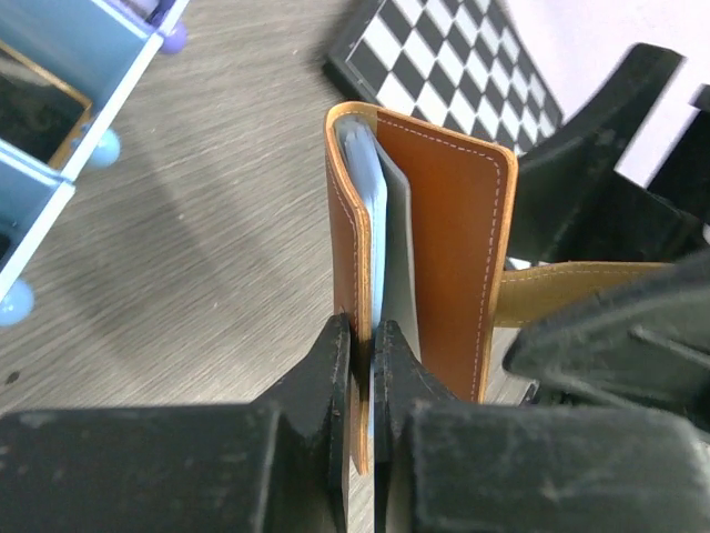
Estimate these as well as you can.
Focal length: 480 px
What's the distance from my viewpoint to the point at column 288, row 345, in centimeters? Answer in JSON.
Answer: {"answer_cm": 30.4}
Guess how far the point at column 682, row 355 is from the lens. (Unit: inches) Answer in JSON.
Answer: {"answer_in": 5.2}
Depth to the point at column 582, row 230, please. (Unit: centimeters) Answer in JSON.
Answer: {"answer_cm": 21.6}
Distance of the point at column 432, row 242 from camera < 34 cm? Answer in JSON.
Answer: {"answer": true}
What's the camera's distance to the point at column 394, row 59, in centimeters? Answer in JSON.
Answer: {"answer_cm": 40.3}
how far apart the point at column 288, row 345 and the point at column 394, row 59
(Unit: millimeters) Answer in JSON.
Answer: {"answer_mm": 257}
